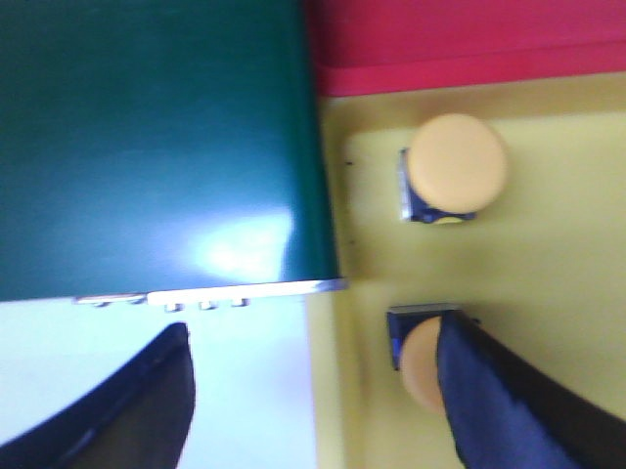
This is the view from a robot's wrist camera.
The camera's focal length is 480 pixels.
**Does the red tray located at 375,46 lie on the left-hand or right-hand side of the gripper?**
Right

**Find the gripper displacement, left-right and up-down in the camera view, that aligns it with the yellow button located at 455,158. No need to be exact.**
Right by 5 cm and up by 3 cm

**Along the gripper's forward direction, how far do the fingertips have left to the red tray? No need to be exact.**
18 cm

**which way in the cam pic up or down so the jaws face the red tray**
Up

